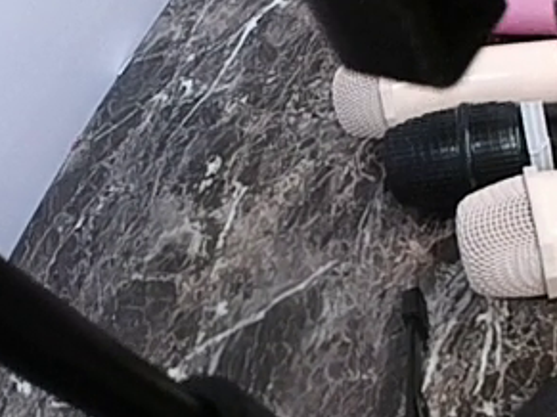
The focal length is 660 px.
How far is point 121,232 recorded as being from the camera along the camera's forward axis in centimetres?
40.8

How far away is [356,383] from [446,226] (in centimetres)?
8.2

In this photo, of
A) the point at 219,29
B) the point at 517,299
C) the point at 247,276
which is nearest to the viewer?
the point at 517,299

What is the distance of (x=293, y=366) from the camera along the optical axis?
0.924ft

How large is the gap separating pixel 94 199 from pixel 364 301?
239 mm

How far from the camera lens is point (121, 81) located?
0.547m

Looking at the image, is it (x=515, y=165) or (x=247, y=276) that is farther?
(x=247, y=276)

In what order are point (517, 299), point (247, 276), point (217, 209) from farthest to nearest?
point (217, 209) → point (247, 276) → point (517, 299)

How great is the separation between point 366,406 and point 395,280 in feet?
0.195

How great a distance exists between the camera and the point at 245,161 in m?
0.388

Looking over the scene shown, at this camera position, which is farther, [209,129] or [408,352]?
[209,129]

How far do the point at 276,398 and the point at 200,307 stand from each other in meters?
0.077

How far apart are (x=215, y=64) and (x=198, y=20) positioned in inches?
3.46

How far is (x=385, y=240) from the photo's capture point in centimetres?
30.1

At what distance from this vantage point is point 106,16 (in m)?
0.588

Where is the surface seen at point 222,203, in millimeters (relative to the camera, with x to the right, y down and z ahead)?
(-32, -3, 375)

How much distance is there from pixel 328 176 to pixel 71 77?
1.028 ft

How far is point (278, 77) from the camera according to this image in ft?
1.407

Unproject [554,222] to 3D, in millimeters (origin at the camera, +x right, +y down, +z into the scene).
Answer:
(94, 3, 211)

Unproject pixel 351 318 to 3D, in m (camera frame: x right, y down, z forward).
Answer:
(0.032, 0.048, 0.282)

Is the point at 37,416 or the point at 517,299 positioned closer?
the point at 517,299

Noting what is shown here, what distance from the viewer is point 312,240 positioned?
1.059 ft

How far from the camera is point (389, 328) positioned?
0.271m
